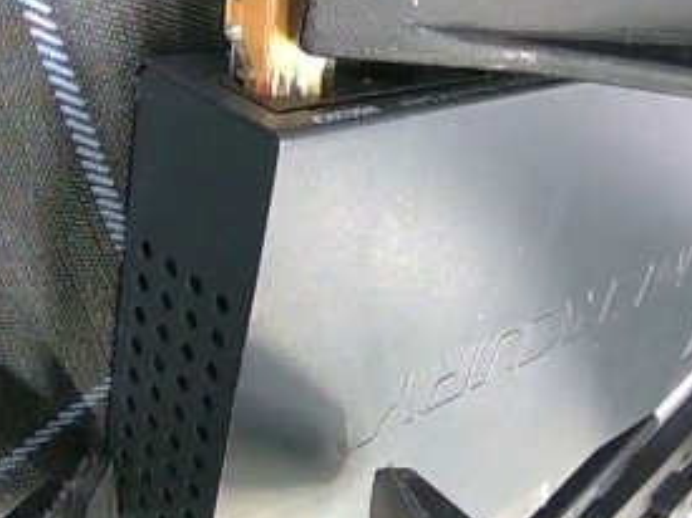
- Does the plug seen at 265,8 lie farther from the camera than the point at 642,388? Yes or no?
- no
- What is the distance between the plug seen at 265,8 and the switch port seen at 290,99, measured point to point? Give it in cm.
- 1.0 cm
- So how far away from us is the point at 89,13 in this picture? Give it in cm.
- 10.9 cm
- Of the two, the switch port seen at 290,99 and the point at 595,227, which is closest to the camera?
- the switch port seen at 290,99
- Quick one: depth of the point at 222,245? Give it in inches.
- 4.6 in
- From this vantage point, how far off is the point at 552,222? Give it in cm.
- 16.3 cm
